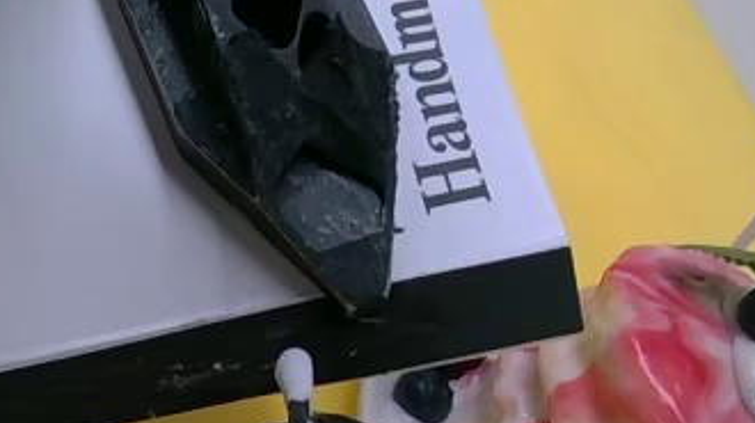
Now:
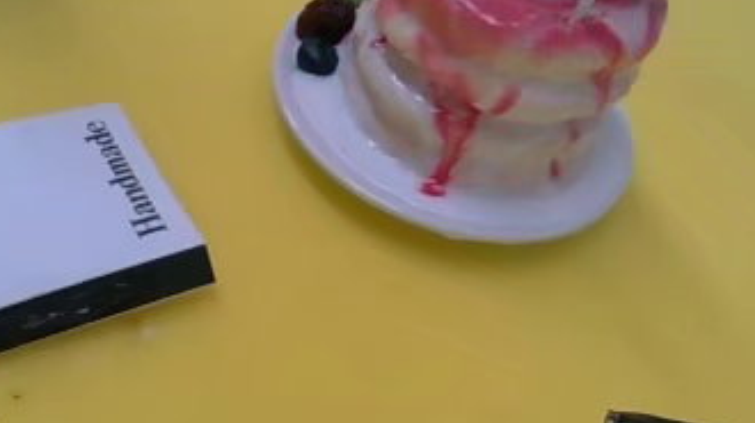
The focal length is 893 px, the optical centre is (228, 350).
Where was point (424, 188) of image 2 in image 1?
out of view
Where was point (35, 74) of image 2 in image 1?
hidden
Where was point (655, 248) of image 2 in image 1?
out of view
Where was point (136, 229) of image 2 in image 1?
out of view
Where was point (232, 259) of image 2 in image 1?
out of view
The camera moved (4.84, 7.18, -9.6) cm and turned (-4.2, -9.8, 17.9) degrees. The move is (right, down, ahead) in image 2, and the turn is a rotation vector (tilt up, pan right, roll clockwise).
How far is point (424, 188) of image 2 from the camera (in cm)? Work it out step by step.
Match in image 1: out of view, so can't triangulate
Depth by eye ≈ 26.7 cm
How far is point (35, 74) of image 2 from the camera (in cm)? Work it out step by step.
Match in image 1: hidden, so can't triangulate
Depth by eye ≈ 28.5 cm
